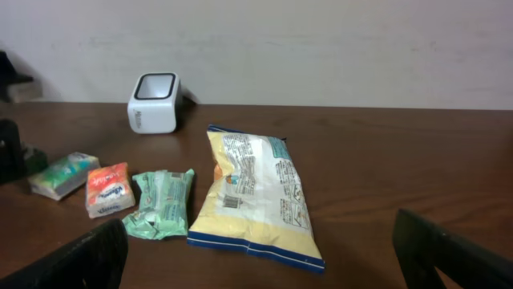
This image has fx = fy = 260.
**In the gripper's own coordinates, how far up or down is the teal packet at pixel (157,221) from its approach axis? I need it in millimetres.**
Down by 119 millimetres

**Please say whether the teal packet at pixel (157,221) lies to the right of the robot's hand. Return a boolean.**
False

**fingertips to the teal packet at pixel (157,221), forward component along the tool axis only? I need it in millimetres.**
144 millimetres

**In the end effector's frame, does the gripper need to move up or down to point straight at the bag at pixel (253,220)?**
Down

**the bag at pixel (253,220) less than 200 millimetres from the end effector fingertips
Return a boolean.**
True

